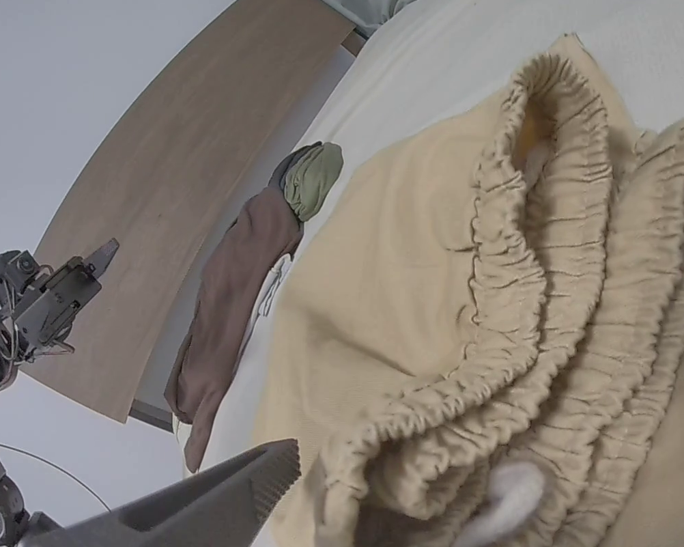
(1) Checking: how far is the surface at 212,175 from my camera right now?
Solution: 101.0 centimeters
(2) Between the surface at 457,100 and the surface at 237,212, what's the distance?
Solution: 87.5 centimeters
(3) Where along the depth axis is the surface at 356,8, counting from the camera?
Solution: 116.9 centimeters
